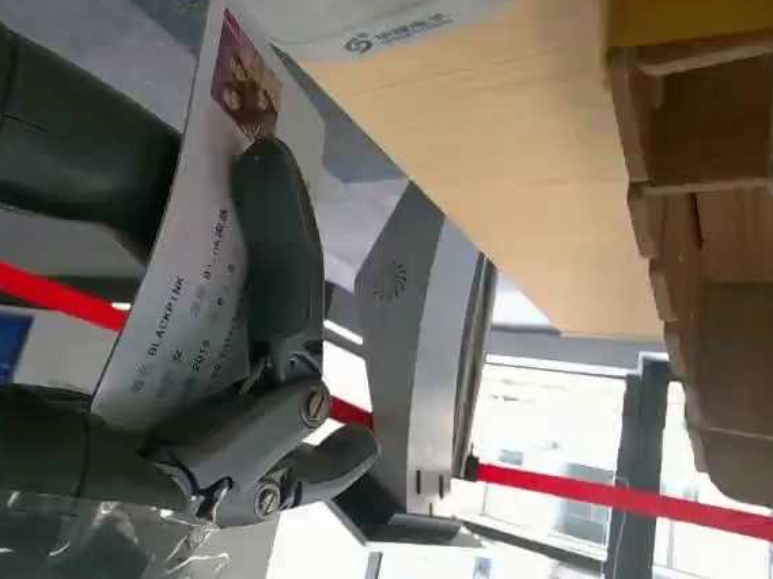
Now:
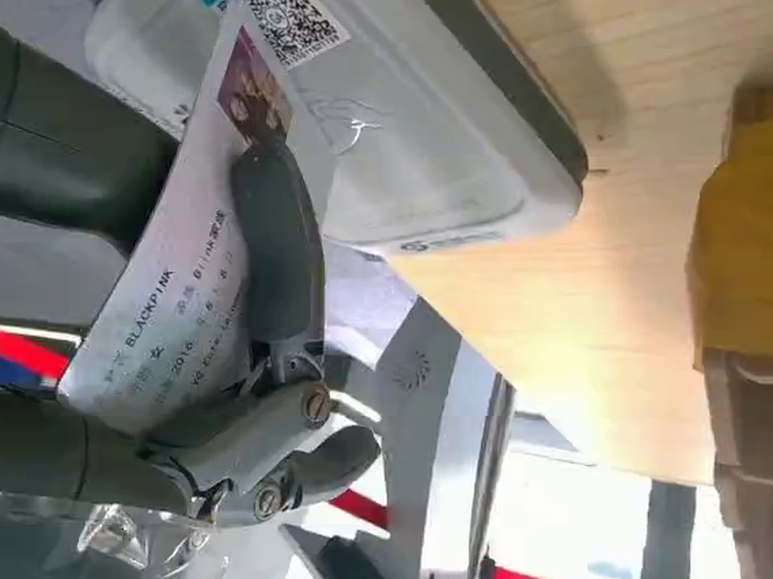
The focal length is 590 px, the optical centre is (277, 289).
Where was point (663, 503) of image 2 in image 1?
[637, 399]
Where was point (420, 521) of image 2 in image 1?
[404, 426]
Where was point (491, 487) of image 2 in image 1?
[471, 392]
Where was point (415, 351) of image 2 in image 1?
[392, 261]
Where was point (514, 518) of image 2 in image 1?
[497, 429]
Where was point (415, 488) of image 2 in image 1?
[397, 397]
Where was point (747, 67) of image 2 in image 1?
out of view
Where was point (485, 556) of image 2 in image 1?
[469, 455]
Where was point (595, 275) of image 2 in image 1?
[539, 87]
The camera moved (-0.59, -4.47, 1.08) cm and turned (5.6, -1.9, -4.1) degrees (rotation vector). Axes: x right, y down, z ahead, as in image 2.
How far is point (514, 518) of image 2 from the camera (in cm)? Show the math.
Same point in image 1: (497, 429)
Lens distortion: small
With the camera's turn undone = (497, 429) rotated by (-5.6, 1.9, 4.1) degrees = (513, 511)
Parallax in y = 511 - 518 = -7 px, too small to triangulate
Depth by eye ≈ 327.6 cm
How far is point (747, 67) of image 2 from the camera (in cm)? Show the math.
Same point in image 1: out of view, so can't triangulate
Depth by eye ≈ 12.7 cm
